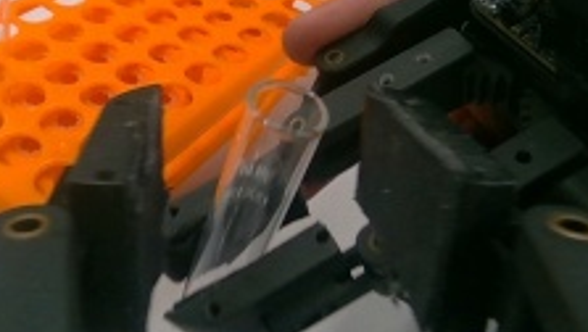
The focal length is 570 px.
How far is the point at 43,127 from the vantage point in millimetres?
219

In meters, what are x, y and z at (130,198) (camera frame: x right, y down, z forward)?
(-0.021, 0.004, 0.073)

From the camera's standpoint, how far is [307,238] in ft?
0.400

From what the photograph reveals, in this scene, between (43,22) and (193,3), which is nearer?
(43,22)

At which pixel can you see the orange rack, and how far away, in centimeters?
[43, 106], 22.0 centimeters

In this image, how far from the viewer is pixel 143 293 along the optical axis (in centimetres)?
8.0

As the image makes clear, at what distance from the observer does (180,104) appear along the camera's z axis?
0.822 feet

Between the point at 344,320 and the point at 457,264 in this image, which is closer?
the point at 457,264

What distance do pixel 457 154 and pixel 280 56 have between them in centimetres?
21.3

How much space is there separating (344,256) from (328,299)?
0.44 inches

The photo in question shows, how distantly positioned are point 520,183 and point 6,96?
195 mm

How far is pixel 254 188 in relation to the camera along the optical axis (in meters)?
0.108

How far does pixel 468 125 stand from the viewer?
0.519 feet

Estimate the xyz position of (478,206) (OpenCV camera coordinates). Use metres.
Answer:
(0.023, 0.005, 0.080)

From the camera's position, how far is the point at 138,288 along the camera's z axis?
7.8cm

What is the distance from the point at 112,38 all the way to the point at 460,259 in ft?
0.727

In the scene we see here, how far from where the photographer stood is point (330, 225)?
280 millimetres

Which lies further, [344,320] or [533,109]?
[344,320]
